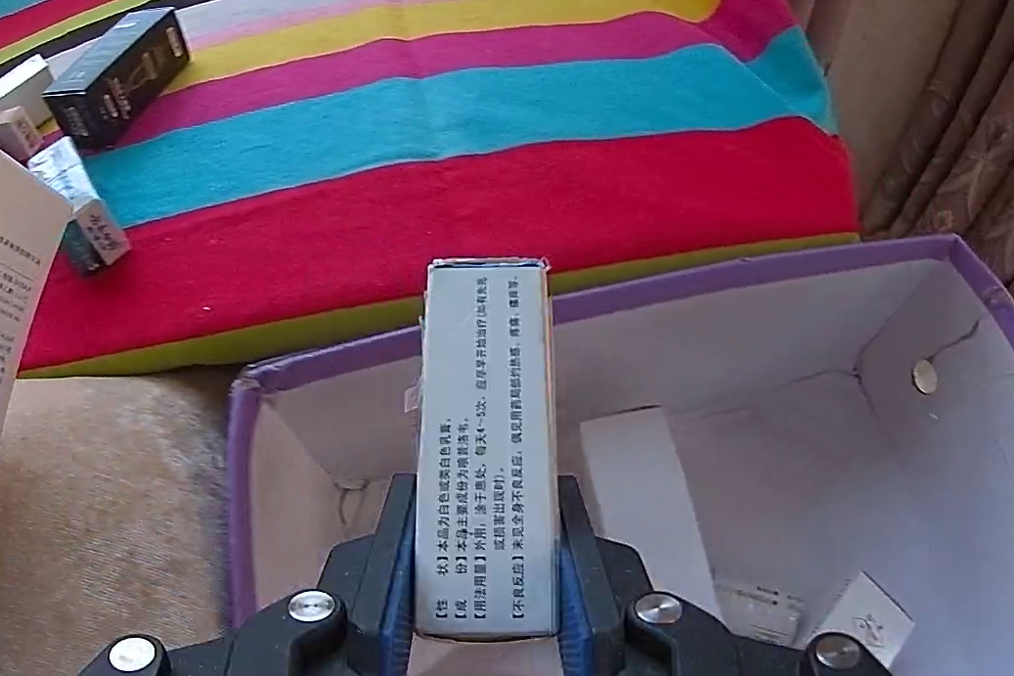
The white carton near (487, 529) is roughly 23 millimetres across.
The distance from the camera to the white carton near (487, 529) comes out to 97 millimetres.
